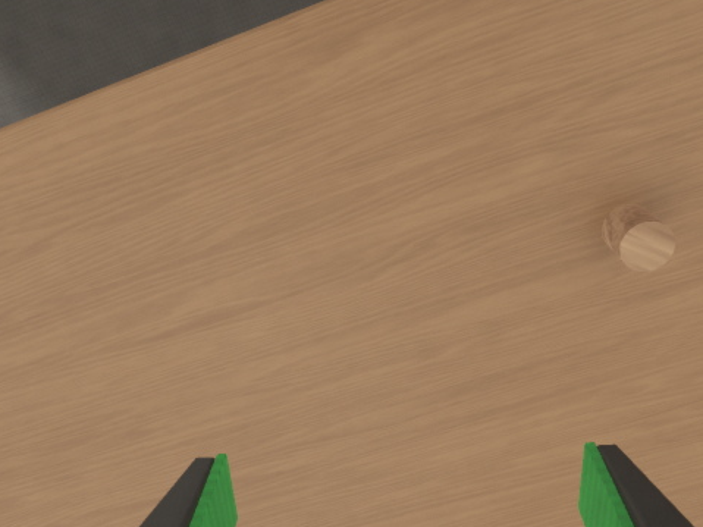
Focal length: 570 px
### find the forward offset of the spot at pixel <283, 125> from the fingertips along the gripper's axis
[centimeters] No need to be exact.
19 centimeters.

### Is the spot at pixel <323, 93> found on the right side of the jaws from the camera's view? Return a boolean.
False

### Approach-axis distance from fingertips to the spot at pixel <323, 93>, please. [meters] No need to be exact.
0.19 meters.

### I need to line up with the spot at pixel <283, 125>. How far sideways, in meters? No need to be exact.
0.05 meters to the left.

